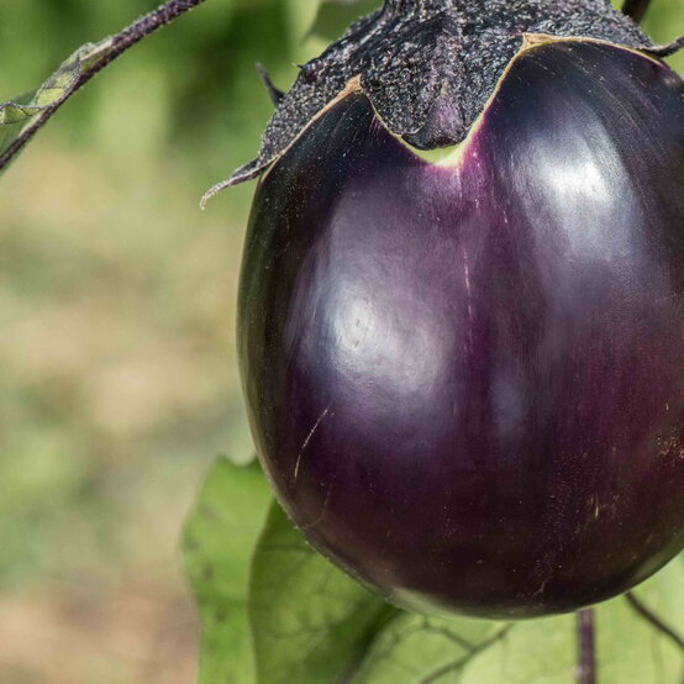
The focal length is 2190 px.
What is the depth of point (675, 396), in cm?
44.4
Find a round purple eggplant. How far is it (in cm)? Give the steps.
Pixel: (505, 336)
Edge pixels: (367, 583), (658, 64)
Size in the image = √((658 - 367)² + (583 - 64)²) = 595 px
Actual size ≈ 12.0 cm
Distance = focal length · actual size / size in the image = 2190 · 12.0 / 595 = 44.2 cm
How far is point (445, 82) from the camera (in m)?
0.44
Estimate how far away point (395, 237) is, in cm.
43.6
